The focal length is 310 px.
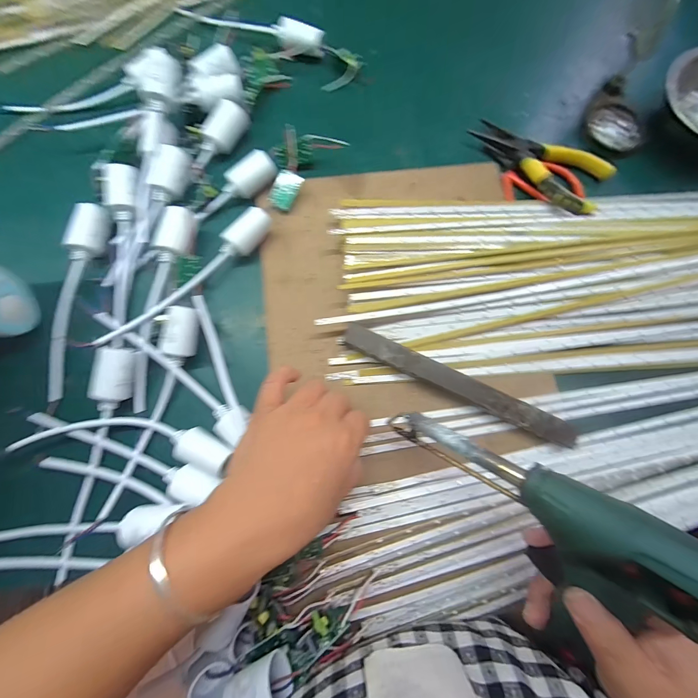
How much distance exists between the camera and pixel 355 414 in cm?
23.8

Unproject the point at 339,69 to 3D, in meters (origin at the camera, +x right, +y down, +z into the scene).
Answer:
(-0.011, -0.326, 0.363)

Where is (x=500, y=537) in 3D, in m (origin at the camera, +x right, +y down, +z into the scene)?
(0.125, 0.156, 0.257)

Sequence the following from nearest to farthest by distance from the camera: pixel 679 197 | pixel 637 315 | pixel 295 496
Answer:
pixel 295 496 → pixel 637 315 → pixel 679 197

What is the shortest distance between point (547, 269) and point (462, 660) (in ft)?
1.017

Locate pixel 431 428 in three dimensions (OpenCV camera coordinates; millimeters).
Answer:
(61, 59, 228)

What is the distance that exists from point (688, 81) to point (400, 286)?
0.420 m

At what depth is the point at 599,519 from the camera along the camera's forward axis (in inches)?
6.50

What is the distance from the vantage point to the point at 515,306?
298mm

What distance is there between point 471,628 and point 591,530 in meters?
0.110

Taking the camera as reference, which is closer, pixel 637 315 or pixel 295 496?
pixel 295 496

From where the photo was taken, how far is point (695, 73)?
1.138 feet

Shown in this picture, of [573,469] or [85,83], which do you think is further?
[85,83]

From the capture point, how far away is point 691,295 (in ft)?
0.957

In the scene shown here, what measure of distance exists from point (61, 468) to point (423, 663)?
0.301 m

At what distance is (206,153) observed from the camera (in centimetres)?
32.8

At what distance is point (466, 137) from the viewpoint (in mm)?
348

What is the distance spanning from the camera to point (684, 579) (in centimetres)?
14.1

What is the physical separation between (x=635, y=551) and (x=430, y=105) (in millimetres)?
432

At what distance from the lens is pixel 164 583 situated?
15.8 centimetres

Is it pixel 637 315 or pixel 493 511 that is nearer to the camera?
pixel 493 511

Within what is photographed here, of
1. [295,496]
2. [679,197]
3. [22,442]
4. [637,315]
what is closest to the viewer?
[295,496]

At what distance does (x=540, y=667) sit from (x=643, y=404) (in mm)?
236
